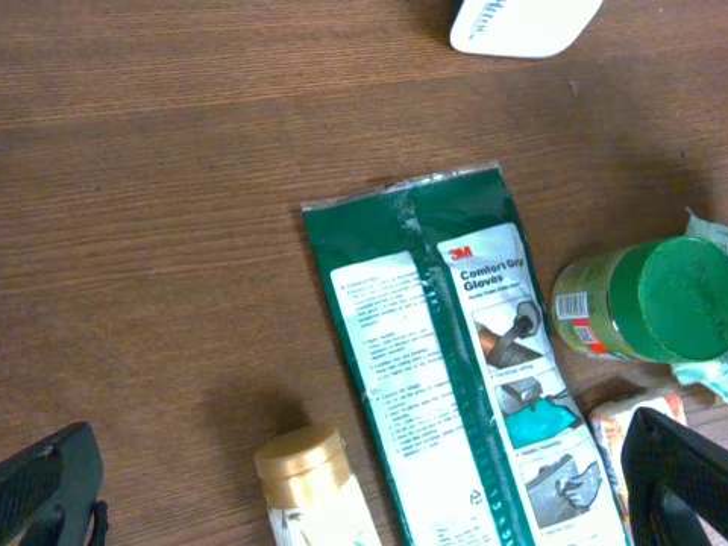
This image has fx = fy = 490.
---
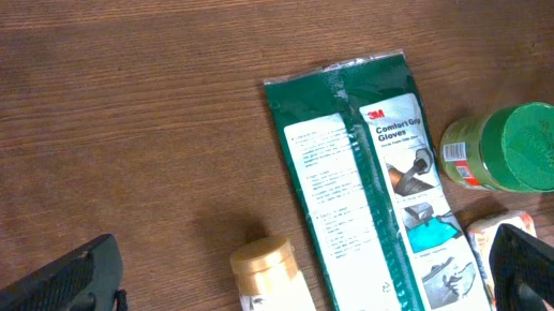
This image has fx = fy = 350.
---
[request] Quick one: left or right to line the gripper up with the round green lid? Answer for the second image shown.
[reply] right
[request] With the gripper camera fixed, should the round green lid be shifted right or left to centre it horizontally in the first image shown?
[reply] left
